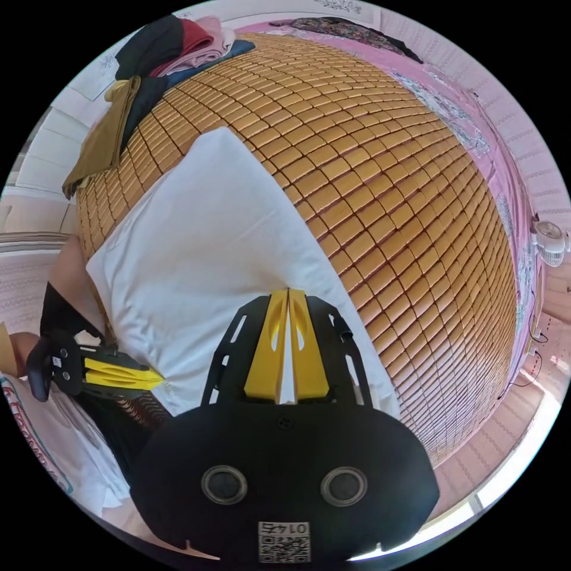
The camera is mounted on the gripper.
**I'd like the distance from the camera to pixel (144, 252).**
~17.4 centimeters

**From the camera, how far is pixel (216, 201)?**
~16.7 centimeters

**Measure how far pixel (316, 248) and pixel (144, 252) are from each other.**
~22.3 centimeters

**At what distance from the camera does pixel (326, 262) appear?**
~16.8 centimeters

**Depth estimate for pixel (191, 283), please.**
~17.6 centimeters

**What's the 3D distance pixel (171, 196) to pixel (150, 269)?**
~10.0 centimeters

